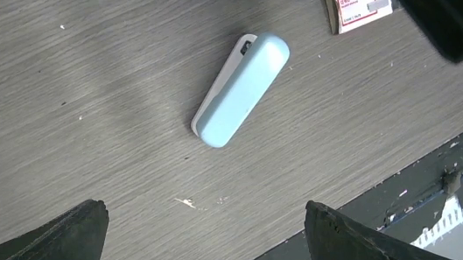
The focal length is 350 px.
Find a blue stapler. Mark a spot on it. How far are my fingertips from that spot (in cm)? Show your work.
Where the fingertips would meet: at (204, 205), depth ≈ 14.9 cm
Blue stapler: at (256, 59), depth ≈ 26.7 cm
Ahead = object depth - fingertip depth = 26.7 - 14.9 = 11.8 cm
Right of the fingertips ≈ 3.8 cm
Down from the fingertips ≈ -9.8 cm
Straight-line distance = √(ahead² + right² + down²) = √(11.8² + 3.8² + (-9.8)²) = 15.8 cm
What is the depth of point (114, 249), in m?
0.33
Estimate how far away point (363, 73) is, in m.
0.37
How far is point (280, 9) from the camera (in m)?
0.32
